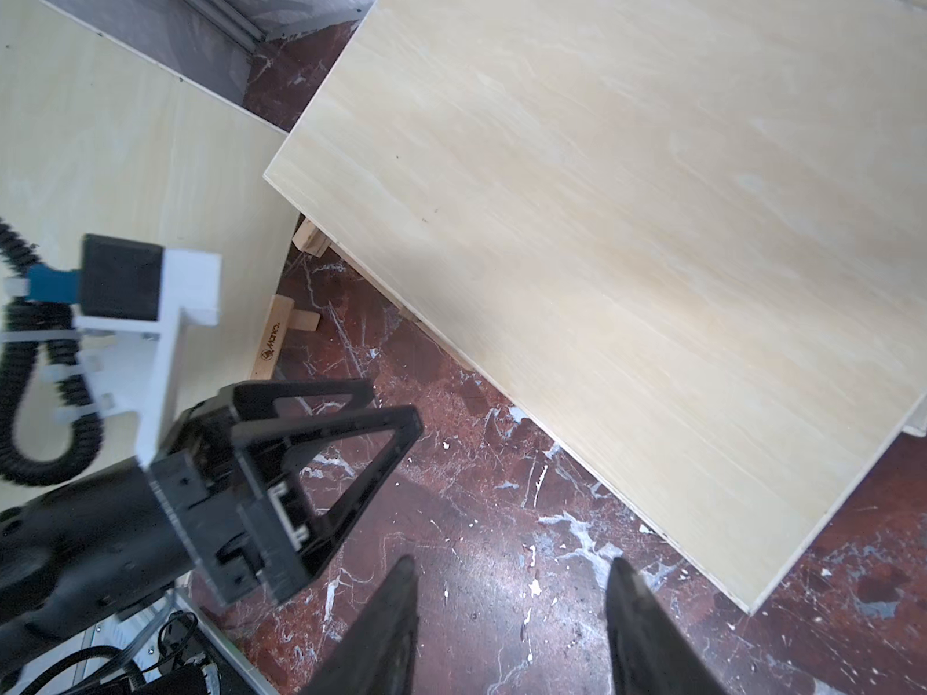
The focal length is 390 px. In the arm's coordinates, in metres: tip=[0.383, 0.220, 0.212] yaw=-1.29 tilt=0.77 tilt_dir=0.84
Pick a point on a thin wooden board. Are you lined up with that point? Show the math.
Thin wooden board: at (712, 213)
Spot straight below the gripper: (628, 485)
Error right in the image ≈ 0.054 m
Error up in the image ≈ 0.148 m
Image right, in the arm's axes = (cos(yaw), sin(yaw)) = (cos(-1.29), sin(-1.29)) = (0.277, -0.961)
Image up, in the arm's axes = (-sin(yaw), cos(yaw)) = (0.961, 0.277)
Move = error right * image right + error up * image up = 0.054 * (0.277, -0.961) + 0.148 * (0.961, 0.277) = (0.157, -0.011) m
Target = tip + move = (0.383, 0.220) + (0.157, -0.011) = (0.540, 0.209) m
Length of the move = sqrt(0.157^2 + (-0.011)^2) = 0.157 m
Lined up (within 0.02 m)? 0.157 >= 0.02, so no
